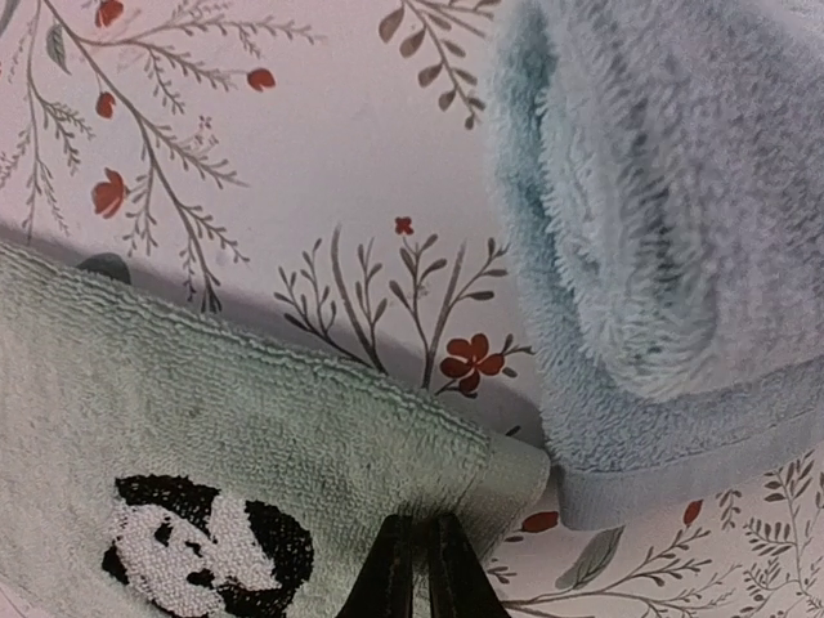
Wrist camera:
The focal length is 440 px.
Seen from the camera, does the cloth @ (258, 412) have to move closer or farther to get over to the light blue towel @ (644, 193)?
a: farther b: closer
b
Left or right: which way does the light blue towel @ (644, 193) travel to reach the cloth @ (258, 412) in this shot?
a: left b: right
a
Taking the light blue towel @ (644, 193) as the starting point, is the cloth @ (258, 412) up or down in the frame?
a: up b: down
b
